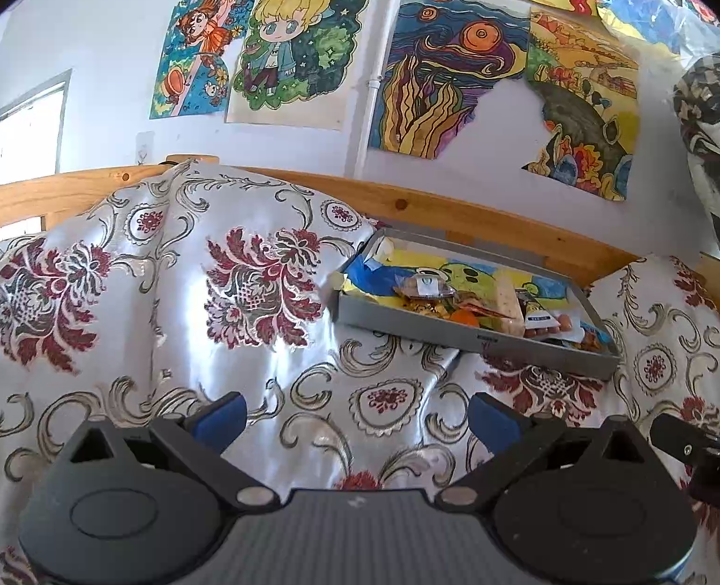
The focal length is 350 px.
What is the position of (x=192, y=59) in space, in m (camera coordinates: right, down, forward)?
(-0.393, -0.560, 0.612)

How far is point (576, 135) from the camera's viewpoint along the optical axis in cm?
52.9

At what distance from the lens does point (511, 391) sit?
1.069 feet

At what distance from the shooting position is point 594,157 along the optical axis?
0.535 meters

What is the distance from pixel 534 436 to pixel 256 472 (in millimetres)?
228

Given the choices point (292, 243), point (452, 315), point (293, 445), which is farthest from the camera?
point (292, 243)

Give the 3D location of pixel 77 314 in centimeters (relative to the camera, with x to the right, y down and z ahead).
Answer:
(-28.0, 1.8, 25.8)

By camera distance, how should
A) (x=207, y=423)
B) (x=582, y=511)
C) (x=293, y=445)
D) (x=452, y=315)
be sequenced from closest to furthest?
(x=582, y=511), (x=207, y=423), (x=293, y=445), (x=452, y=315)

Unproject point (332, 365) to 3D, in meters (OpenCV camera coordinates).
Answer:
(-0.030, 0.078, 0.367)

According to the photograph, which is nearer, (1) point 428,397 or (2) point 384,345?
(1) point 428,397

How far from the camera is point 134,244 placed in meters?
0.351

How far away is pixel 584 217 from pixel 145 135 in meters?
1.026

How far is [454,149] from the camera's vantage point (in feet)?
1.949

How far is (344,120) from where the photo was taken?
24.07 inches

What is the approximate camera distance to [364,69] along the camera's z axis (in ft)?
1.874

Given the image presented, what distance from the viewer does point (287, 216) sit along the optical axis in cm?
45.1

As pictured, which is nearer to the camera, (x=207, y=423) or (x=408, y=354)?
(x=207, y=423)

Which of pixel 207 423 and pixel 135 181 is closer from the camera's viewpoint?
pixel 207 423

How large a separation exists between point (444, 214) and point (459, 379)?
1.066 ft

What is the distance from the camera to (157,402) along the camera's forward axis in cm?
21.8

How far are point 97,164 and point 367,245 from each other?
861 millimetres

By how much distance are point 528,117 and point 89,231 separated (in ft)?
2.374

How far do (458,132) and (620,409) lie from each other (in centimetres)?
52.9
